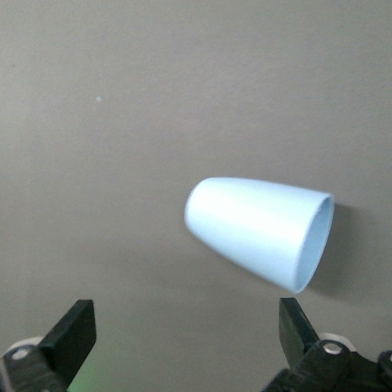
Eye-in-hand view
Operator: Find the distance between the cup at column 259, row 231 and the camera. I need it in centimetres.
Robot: 22.2
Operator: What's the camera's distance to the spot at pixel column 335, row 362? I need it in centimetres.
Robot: 9.6
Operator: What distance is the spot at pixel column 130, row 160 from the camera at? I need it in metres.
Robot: 0.370
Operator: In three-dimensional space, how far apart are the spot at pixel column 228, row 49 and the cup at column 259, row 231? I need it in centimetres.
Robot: 18.7
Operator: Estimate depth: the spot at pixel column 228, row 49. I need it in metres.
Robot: 0.306
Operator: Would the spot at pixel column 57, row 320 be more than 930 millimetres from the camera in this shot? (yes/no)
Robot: No
